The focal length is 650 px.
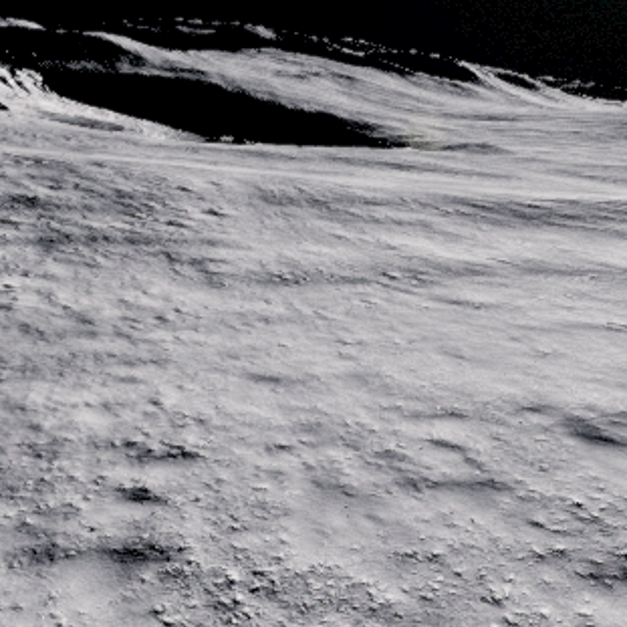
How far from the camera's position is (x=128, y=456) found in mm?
9237

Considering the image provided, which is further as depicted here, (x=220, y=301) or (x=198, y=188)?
(x=198, y=188)

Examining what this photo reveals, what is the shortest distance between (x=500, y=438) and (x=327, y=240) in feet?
58.1

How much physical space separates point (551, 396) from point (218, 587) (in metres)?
6.82

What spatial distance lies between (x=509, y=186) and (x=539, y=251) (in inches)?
1483

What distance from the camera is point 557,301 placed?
18251 mm

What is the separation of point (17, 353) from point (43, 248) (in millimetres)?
9703

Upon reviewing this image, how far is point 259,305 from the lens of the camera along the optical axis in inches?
677

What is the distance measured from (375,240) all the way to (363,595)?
21576 millimetres

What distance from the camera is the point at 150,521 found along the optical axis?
7703 mm

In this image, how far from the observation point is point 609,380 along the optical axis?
1176 centimetres

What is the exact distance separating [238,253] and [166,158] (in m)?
44.5

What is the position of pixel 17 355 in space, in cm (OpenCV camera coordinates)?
(-580, 76, 1340)

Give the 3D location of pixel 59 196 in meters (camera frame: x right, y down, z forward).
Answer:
(-11.62, -5.53, 30.38)

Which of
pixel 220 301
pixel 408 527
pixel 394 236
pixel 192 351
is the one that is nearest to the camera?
pixel 408 527

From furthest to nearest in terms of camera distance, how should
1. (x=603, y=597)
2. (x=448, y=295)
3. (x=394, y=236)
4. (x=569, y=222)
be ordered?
1. (x=569, y=222)
2. (x=394, y=236)
3. (x=448, y=295)
4. (x=603, y=597)

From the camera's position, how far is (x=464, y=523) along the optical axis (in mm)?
7450

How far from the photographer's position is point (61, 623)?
619 cm

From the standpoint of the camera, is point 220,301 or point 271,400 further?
point 220,301

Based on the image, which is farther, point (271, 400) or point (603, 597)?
point (271, 400)

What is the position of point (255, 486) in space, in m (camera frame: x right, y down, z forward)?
(-0.69, 2.11, 8.36)

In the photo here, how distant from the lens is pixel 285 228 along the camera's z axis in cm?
2811

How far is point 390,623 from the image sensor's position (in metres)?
6.00
